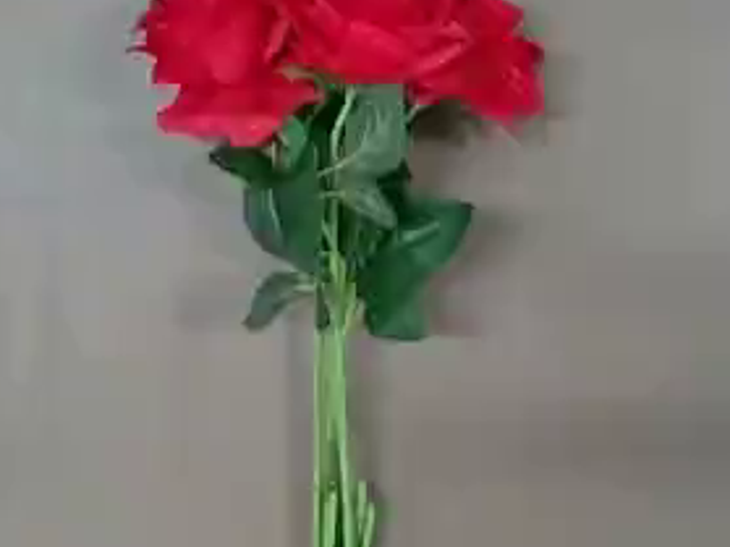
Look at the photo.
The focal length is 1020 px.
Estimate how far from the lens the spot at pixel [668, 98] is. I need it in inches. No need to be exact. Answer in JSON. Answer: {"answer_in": 22}
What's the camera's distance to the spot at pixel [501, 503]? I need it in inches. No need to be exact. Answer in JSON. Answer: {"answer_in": 23}
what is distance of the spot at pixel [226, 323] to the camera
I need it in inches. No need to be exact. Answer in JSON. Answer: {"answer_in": 23}
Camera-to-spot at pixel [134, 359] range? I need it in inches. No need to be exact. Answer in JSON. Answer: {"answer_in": 23}
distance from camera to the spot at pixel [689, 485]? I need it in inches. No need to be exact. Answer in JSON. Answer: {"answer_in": 23}
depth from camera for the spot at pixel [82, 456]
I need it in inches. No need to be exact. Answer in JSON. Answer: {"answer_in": 24}
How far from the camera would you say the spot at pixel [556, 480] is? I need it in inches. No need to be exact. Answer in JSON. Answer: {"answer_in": 23}
